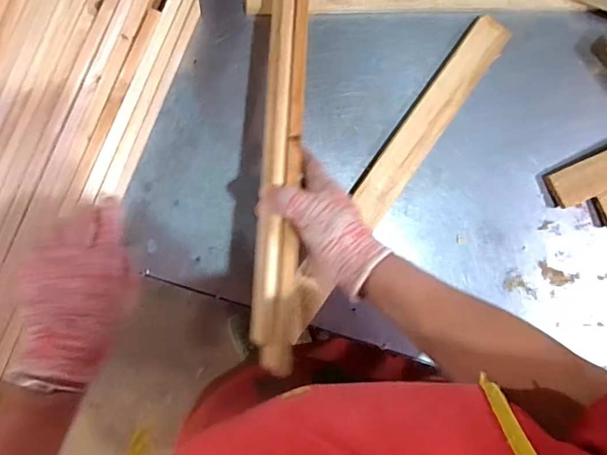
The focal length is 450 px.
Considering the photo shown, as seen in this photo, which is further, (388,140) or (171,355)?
(171,355)

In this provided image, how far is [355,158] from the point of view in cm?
59.1

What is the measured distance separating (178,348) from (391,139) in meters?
0.996

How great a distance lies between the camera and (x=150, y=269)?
0.546 metres

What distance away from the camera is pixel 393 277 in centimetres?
43.4

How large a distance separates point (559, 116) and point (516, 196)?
0.427ft

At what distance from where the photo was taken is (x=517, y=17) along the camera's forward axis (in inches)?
24.35

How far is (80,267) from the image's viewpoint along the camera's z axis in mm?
403

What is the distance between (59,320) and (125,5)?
1.173 ft

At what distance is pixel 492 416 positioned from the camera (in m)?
0.261

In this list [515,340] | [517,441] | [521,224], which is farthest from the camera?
[521,224]

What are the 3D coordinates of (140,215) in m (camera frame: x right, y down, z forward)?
(-0.202, -0.017, 0.550)

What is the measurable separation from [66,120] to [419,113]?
1.438 ft

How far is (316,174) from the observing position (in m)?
0.487

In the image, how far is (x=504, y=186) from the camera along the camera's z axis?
0.632m

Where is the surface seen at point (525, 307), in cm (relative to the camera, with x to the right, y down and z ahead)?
(29.6, 10.3, 64.1)

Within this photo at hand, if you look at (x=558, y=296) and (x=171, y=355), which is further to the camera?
(x=171, y=355)

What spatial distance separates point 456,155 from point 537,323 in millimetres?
250

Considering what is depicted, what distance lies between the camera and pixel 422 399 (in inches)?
10.70

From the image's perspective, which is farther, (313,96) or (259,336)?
(313,96)

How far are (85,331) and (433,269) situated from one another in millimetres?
422

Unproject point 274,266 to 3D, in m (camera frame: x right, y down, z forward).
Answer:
(-0.031, 0.038, 0.472)

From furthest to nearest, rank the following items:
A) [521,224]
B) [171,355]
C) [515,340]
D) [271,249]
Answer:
[171,355] > [521,224] > [271,249] > [515,340]
